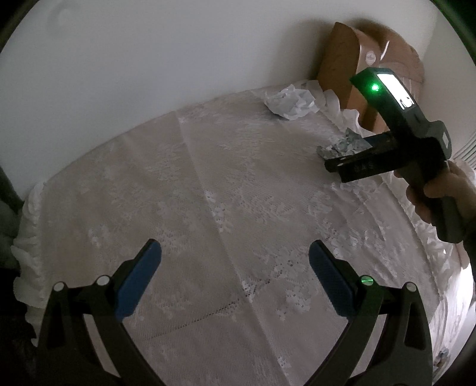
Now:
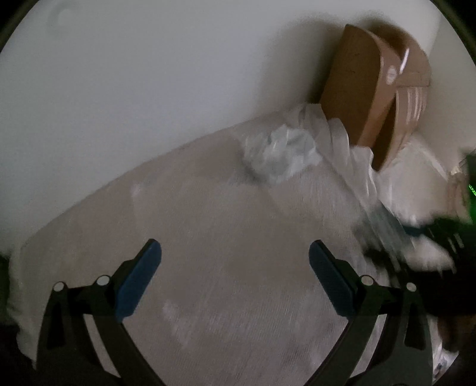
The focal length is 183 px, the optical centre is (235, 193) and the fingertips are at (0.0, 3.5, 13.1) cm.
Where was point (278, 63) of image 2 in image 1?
[285, 49]
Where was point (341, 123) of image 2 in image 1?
[333, 92]
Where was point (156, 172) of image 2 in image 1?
[197, 111]
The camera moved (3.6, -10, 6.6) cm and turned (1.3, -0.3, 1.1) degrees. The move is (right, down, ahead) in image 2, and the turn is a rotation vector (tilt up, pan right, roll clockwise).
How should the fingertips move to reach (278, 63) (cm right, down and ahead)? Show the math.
Same point in image 1: (285, 49)
Lens distortion: too large to triangulate
Depth: about 21.9 cm
Right of the camera: about 6.5 cm
Down from the camera: about -19.5 cm
Offset = (right, down, depth) - fingertips = (6.5, -19.5, 21.9) - (0.0, 3.5, 13.1) = (6.5, -23.0, 8.8) cm
Between the fingers? no
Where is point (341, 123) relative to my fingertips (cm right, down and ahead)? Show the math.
Same point in image 1: (333, 92)
Lens distortion: too large to triangulate
Depth: about 24.9 cm
Right of the camera: about 17.4 cm
Down from the camera: about -11.5 cm
Offset = (right, down, depth) - fingertips = (17.4, -11.5, 24.9) - (0.0, 3.5, 13.1) = (17.4, -15.0, 11.8) cm
Between the fingers? no
